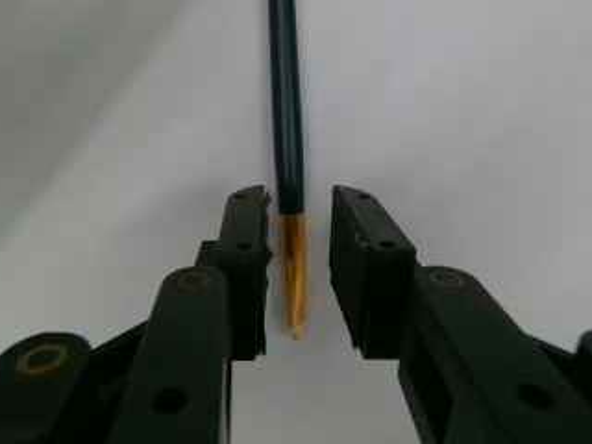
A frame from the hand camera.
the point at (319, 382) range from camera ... 14 cm
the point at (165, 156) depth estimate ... 11 cm
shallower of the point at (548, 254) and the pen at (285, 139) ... The pen at (285, 139)
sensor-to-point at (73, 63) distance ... 11 cm
